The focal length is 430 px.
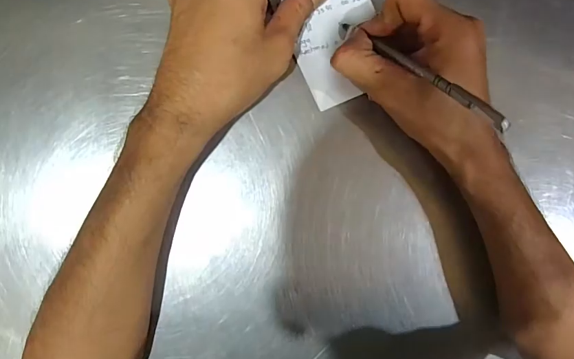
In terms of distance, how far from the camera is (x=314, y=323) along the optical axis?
32.2 cm

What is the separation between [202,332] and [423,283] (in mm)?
183

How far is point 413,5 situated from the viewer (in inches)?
9.41

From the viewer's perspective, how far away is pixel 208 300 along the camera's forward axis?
310 mm

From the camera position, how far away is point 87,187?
0.29 metres

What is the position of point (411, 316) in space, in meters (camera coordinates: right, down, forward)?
(0.104, 0.113, 0.330)

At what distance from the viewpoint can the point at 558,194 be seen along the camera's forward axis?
1.116 ft

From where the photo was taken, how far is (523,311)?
0.951ft

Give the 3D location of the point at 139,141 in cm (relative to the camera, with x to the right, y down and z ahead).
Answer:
(-8.8, -2.4, 24.3)

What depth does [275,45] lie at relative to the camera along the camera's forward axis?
255 mm

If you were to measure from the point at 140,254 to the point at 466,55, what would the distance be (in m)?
0.24

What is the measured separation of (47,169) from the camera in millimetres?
286

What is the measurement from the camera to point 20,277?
28.6 centimetres

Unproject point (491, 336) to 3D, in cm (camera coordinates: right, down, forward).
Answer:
(19.4, 14.5, 34.9)
